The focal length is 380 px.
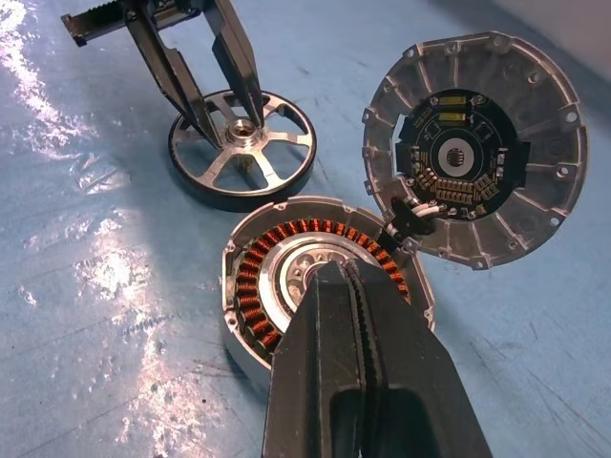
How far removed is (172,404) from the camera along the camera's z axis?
15.1 cm

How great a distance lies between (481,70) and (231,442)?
0.167 m

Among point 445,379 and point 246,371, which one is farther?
point 246,371

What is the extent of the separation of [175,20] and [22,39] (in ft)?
0.486

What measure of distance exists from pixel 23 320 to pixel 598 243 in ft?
1.134

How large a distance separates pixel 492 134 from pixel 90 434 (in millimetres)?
186

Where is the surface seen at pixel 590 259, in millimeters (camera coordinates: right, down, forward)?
(198, 19, 253)

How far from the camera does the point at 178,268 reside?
18.5 centimetres

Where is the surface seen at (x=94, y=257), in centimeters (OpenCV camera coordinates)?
(-9.7, 1.3, 17.9)

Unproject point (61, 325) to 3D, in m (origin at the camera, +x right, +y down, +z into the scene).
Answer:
(-0.101, 0.041, 0.159)

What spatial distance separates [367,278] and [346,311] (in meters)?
0.012

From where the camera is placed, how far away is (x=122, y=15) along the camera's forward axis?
18.6cm

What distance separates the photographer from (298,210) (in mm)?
186

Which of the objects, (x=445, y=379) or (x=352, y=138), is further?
(x=352, y=138)

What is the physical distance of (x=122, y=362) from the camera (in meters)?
0.155

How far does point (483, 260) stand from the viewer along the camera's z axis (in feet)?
0.492

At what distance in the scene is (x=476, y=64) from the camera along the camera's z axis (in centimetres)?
13.0

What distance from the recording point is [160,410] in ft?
0.487

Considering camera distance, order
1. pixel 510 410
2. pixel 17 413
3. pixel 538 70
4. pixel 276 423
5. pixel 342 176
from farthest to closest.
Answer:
pixel 342 176 → pixel 510 410 → pixel 17 413 → pixel 538 70 → pixel 276 423

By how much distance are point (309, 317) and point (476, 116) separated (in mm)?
109

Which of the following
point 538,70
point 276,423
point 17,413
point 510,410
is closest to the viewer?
point 276,423

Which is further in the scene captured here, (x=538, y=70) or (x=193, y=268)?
(x=193, y=268)

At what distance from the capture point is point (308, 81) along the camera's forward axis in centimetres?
31.1
